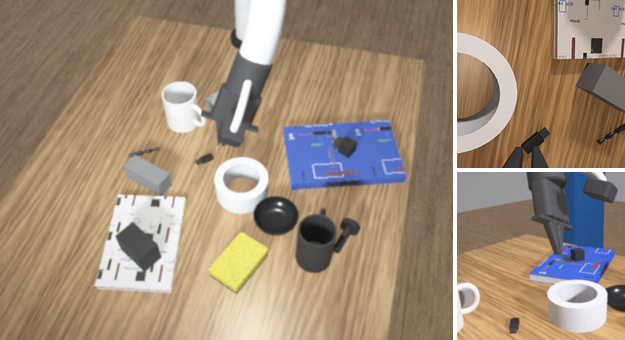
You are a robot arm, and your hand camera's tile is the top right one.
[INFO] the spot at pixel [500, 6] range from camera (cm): 21
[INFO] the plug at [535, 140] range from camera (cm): 25
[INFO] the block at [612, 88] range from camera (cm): 24
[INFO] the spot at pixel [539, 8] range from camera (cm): 22
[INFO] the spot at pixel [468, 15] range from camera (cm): 20
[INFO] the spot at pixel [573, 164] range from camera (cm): 29
